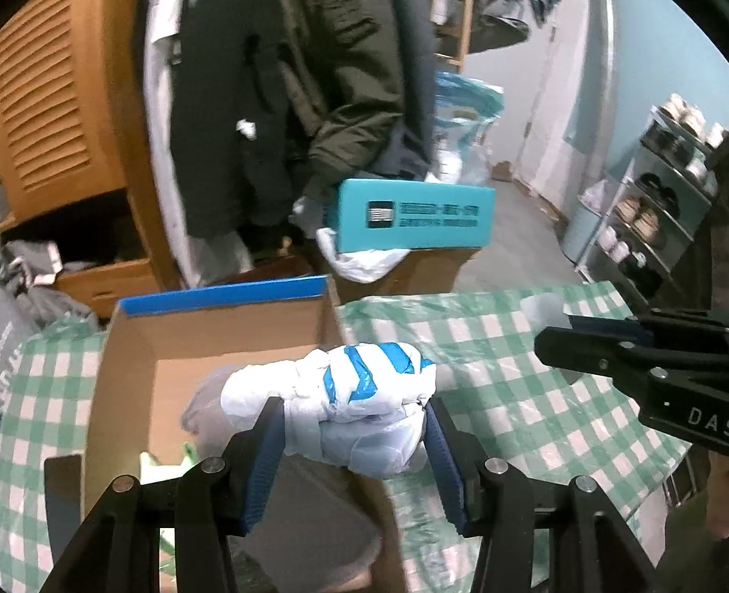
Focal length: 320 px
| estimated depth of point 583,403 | 14.7in |
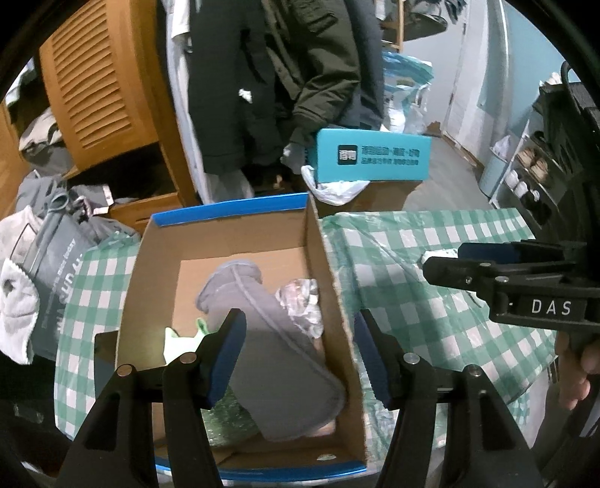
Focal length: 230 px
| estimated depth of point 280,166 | 34.9in |
